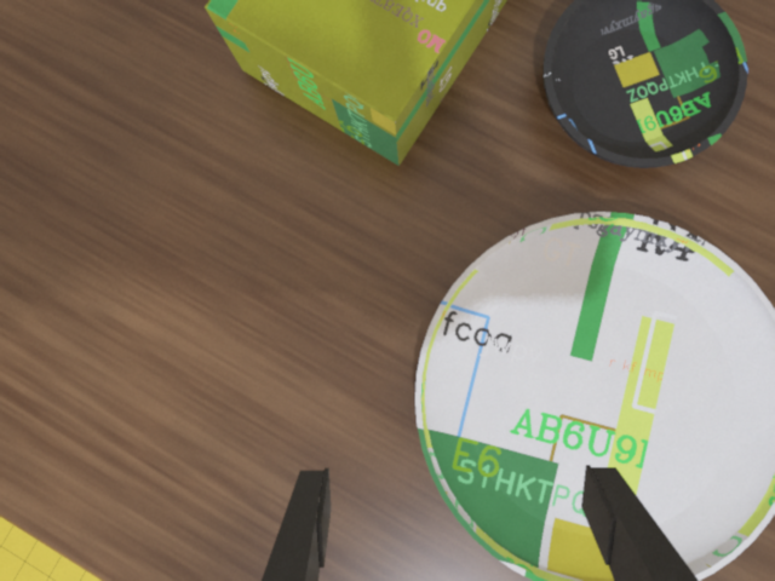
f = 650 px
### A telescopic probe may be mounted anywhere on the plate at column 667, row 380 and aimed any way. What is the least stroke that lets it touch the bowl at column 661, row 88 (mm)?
19

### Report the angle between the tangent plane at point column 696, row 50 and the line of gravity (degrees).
52

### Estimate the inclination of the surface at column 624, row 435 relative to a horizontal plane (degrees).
0

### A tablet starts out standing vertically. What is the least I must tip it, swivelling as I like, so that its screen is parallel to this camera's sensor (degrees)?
83

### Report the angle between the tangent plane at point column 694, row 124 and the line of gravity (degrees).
51

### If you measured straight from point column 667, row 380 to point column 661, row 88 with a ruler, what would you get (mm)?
126

